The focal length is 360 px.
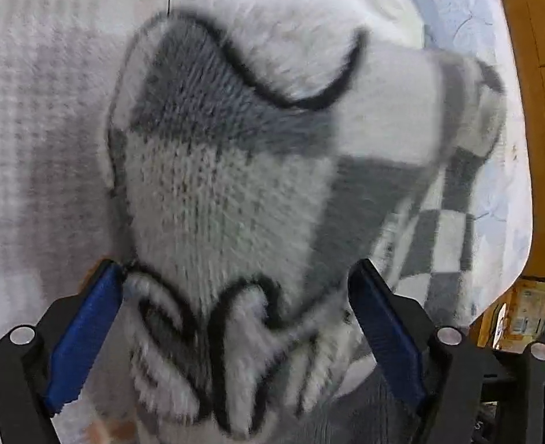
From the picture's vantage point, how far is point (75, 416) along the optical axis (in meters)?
0.154

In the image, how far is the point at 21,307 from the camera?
135 mm

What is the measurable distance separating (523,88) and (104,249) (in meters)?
0.819

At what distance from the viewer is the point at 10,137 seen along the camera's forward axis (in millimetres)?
125

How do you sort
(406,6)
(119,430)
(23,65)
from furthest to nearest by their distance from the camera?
(406,6) → (119,430) → (23,65)

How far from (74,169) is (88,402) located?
127 millimetres

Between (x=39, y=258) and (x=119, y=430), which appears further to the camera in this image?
(x=119, y=430)

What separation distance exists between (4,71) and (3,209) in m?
0.065

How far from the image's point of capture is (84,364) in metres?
0.078

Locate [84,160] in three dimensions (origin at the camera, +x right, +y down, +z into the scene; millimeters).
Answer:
(-88, -27, 149)

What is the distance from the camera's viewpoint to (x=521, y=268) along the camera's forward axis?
620 millimetres

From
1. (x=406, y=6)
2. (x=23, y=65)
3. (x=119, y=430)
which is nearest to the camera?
(x=23, y=65)

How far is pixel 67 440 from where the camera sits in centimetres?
15.1

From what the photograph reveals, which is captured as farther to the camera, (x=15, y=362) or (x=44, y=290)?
(x=44, y=290)

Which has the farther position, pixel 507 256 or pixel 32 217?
pixel 507 256

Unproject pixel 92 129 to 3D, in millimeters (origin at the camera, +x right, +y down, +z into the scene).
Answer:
(-85, -42, 149)

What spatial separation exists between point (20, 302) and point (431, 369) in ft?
0.544

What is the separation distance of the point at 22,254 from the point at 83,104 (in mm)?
78

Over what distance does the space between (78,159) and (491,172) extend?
1.855 ft

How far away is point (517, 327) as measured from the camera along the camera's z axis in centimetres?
74.3

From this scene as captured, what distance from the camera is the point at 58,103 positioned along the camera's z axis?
0.137m

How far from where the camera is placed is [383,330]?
92mm

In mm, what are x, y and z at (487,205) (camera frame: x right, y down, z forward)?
(338, -14, 486)
